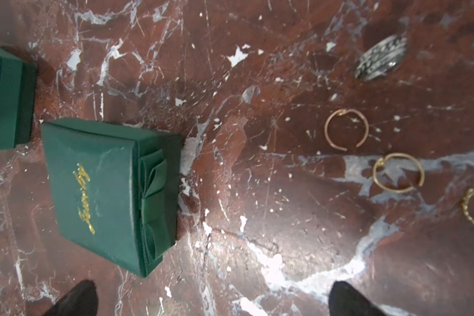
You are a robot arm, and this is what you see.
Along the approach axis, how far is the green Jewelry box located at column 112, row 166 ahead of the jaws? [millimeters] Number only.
58
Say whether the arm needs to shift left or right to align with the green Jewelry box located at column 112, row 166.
left
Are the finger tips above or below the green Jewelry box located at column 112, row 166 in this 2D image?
below
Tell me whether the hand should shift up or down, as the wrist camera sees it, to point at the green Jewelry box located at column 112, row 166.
up
